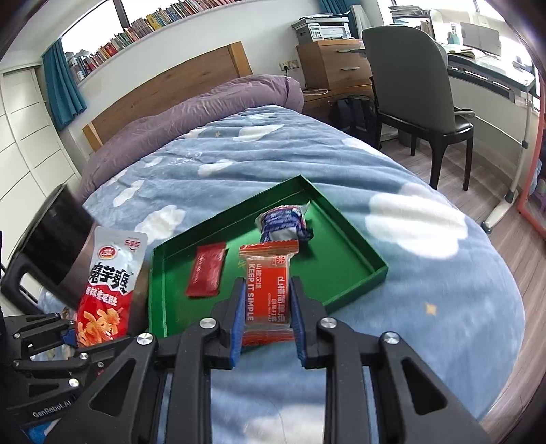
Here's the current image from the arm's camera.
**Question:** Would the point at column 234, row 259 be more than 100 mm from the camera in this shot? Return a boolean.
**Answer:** true

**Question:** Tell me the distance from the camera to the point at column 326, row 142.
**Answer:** Approximately 468 mm.

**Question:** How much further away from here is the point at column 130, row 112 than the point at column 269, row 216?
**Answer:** Approximately 990 mm.

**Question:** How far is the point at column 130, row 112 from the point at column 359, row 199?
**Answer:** Just about 1844 mm.

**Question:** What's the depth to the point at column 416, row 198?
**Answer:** I'd estimate 267 mm.

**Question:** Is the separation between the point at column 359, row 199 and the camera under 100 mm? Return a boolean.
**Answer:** false

